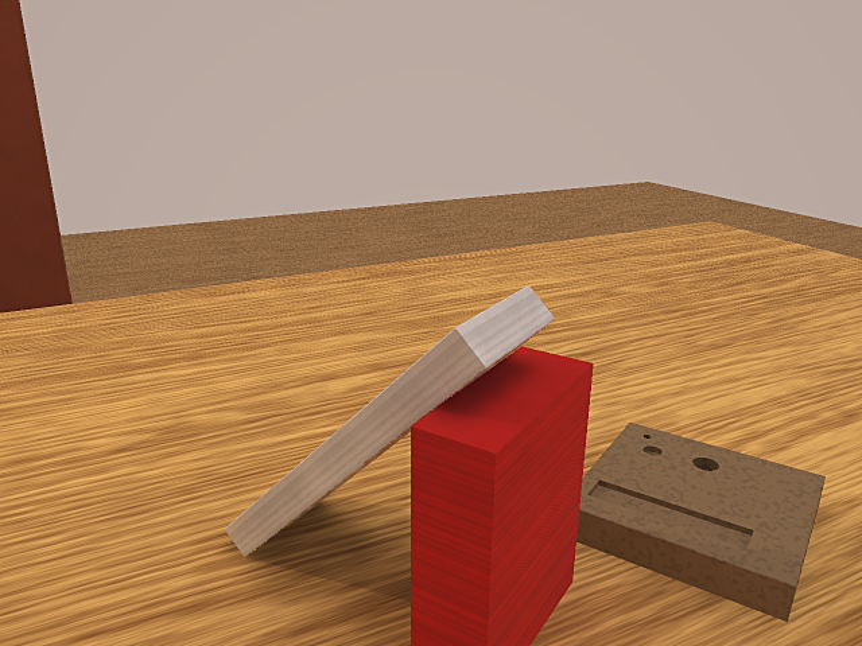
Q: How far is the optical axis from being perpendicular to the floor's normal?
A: Roughly 21°
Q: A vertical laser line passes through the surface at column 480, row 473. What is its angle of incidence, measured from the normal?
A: Roughly 90°
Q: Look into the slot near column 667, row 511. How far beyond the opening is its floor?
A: Roughly 0.3 cm
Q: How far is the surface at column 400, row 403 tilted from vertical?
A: Roughly 0°
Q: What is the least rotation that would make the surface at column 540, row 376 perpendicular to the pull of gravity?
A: Roughly 0°
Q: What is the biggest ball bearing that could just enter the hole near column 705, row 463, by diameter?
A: Roughly 1.4 cm
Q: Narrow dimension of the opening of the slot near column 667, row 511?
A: Roughly 1.7 cm
